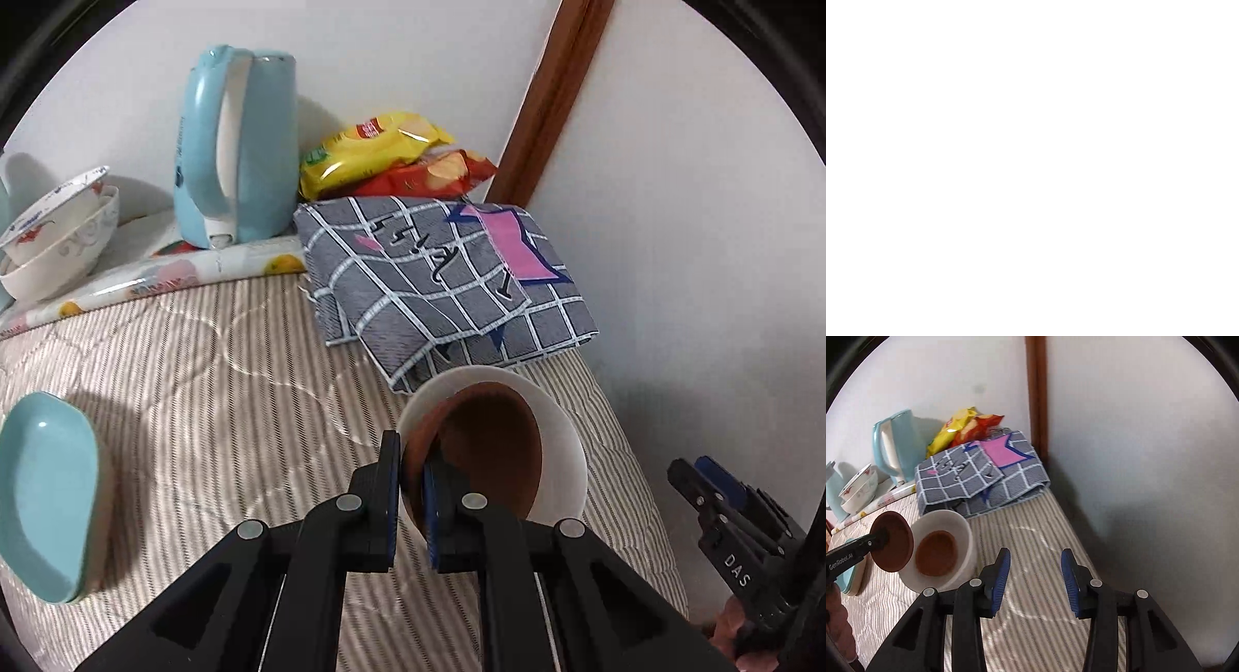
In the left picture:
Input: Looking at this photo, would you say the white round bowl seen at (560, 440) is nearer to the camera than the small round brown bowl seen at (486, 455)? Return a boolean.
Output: False
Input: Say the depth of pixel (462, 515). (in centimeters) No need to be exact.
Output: The camera is 7 cm from pixel (462, 515).
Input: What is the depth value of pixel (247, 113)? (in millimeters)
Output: It's roughly 183 mm from the lens.
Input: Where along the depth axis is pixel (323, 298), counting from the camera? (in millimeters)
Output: About 238 mm.
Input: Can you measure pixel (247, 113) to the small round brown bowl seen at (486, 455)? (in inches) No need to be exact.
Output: Approximately 12 in.
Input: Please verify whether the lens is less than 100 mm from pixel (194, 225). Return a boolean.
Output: False
